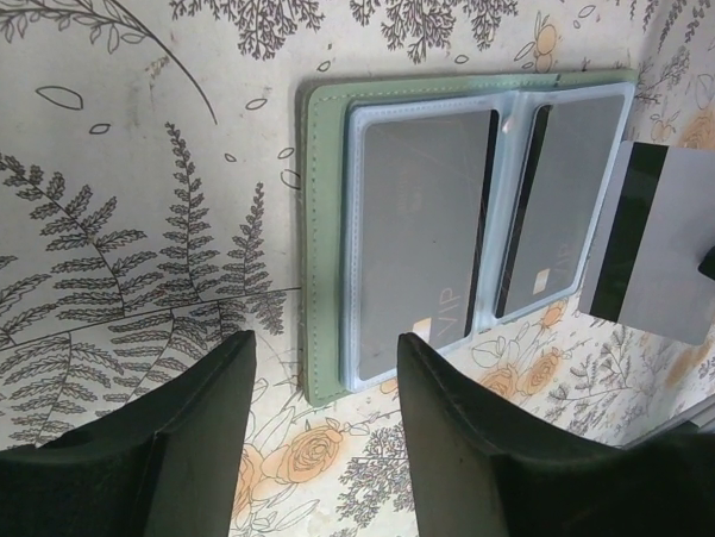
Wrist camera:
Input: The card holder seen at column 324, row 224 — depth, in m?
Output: Approx. 0.150 m
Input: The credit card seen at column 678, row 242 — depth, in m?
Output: Approx. 0.221 m
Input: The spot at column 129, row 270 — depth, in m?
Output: Approx. 0.123 m
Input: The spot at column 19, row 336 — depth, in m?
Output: Approx. 0.113 m
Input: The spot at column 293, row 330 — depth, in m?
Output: Approx. 0.163 m
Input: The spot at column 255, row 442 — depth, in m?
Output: Approx. 0.172 m
